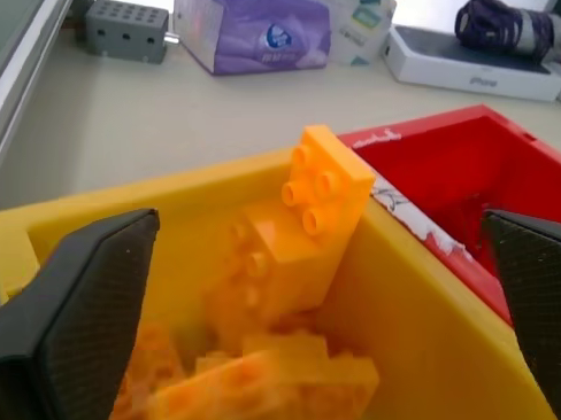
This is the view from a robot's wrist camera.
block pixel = (302,220)
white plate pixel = not in this picture
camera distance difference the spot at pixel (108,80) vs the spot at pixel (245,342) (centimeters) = 19
